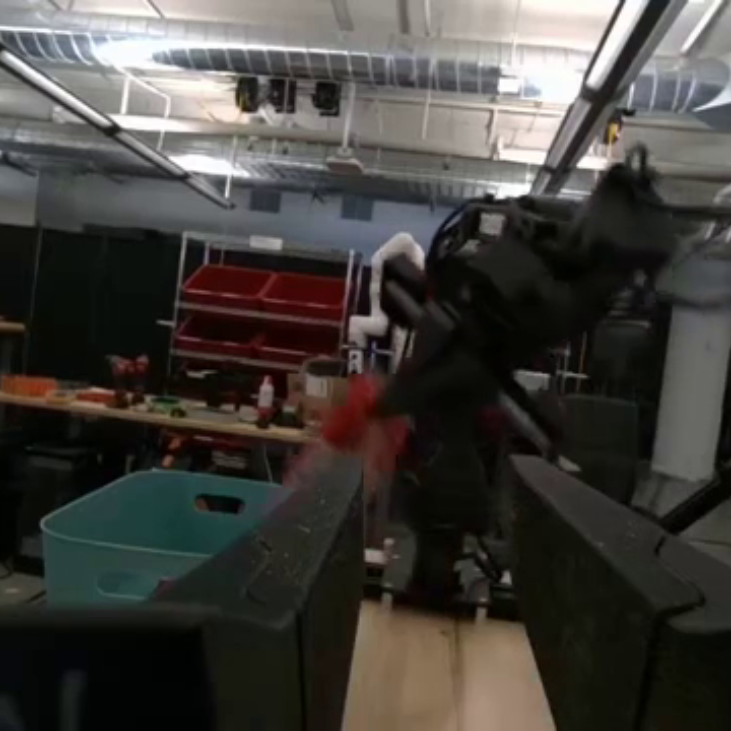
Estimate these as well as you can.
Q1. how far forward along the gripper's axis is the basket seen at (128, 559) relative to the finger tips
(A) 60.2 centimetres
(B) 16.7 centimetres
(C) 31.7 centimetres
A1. C

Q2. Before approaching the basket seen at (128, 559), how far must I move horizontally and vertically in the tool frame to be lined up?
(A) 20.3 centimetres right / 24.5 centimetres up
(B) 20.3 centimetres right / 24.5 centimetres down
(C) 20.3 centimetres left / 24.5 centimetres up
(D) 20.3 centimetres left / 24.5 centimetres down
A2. D

